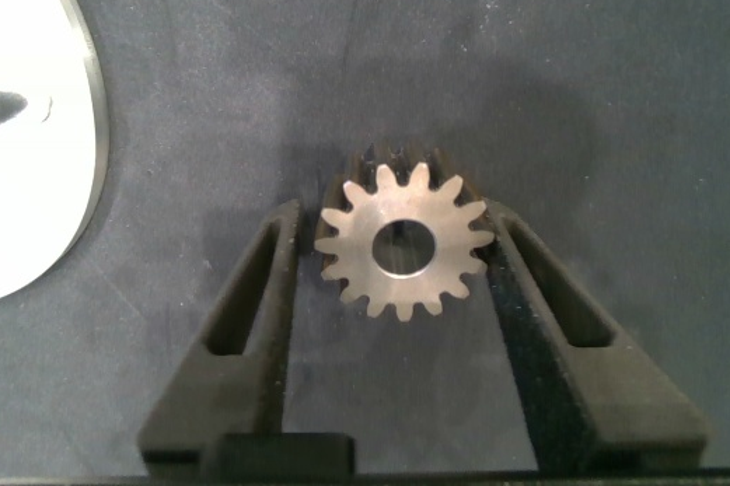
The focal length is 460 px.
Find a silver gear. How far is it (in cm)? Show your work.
Location: (414, 203)
Endpoints: (331, 254), (470, 228)
Span in pixels = sqrt((470 - 331)^2 + (254 - 228)^2) = 141 px
Real span ≈ 3.3 cm
Depth = focal length * real span / span in pixels = 460 * 3.3 / 141 = 10.8 cm
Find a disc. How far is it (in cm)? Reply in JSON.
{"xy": [2, 164], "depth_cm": 12.0}
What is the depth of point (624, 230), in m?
0.13
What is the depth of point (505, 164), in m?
0.12
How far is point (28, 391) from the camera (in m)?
0.17
